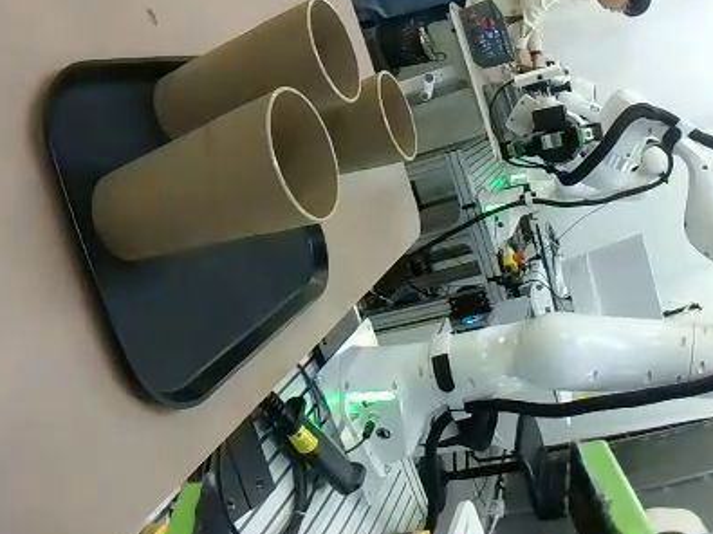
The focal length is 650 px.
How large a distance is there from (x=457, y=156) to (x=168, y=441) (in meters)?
2.100

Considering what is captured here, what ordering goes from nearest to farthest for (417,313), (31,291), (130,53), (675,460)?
(31,291), (130,53), (417,313), (675,460)

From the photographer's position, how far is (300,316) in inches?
26.27

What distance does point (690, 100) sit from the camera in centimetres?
291.0

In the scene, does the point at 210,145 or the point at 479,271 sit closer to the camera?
the point at 210,145

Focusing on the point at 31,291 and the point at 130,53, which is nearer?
the point at 31,291

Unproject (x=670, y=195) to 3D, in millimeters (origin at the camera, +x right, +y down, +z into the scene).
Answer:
(1568, -345, 3005)

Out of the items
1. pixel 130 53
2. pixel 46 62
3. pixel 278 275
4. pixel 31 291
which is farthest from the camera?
pixel 278 275

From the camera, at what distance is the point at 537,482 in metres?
2.928

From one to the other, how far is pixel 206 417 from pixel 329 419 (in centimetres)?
46.8

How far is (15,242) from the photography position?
36.6cm

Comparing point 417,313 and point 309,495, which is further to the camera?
point 417,313

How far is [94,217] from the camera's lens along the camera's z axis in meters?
0.428

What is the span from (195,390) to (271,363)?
128 millimetres

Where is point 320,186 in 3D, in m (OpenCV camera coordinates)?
(-0.024, -0.053, 0.429)

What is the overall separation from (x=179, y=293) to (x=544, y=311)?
2138mm

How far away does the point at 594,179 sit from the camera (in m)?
0.919

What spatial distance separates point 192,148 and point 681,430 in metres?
4.211

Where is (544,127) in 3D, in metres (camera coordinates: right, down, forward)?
(0.276, -0.206, 0.924)

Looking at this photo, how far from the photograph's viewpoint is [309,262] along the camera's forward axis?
71.1 cm

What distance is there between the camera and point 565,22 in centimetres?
287.1

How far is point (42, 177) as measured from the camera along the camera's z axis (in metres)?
0.397

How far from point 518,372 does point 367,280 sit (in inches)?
10.12
